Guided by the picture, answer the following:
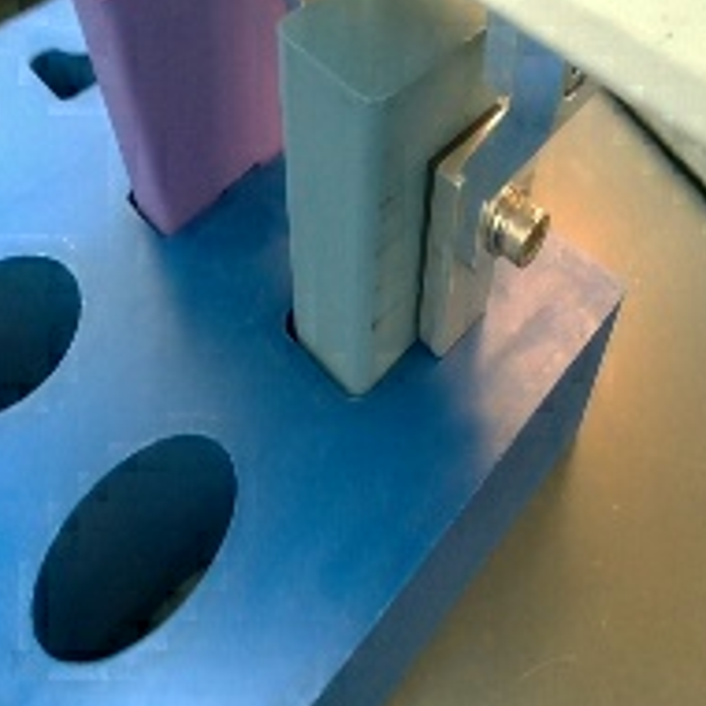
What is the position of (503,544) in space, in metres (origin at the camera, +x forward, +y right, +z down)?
(0.165, 0.043, 0.041)

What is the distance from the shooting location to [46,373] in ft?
0.58

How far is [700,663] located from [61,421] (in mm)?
169

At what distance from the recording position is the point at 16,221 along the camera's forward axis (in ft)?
0.56

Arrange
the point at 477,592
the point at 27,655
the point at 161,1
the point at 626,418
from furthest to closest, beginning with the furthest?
the point at 626,418 → the point at 477,592 → the point at 161,1 → the point at 27,655

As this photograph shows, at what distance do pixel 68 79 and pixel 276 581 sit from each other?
6.90 inches

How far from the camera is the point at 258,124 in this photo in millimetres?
177

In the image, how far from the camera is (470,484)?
129 mm

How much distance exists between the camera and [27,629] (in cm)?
11.5

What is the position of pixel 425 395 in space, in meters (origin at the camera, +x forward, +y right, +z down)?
(0.144, 0.018, 0.008)

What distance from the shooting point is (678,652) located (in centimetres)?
14.8

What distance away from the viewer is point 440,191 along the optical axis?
0.12 m

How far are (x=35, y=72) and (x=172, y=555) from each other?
0.14 m

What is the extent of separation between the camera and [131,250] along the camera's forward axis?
0.17 m

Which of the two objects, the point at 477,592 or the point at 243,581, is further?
the point at 477,592

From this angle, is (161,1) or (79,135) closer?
(161,1)

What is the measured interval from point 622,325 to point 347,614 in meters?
0.14

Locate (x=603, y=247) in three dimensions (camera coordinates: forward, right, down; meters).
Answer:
(0.221, 0.096, -0.030)

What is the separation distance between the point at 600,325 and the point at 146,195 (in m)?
0.13

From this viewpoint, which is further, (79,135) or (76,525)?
(79,135)

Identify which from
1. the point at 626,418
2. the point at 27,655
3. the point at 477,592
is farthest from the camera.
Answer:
the point at 626,418

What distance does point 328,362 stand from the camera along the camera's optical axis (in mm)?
143
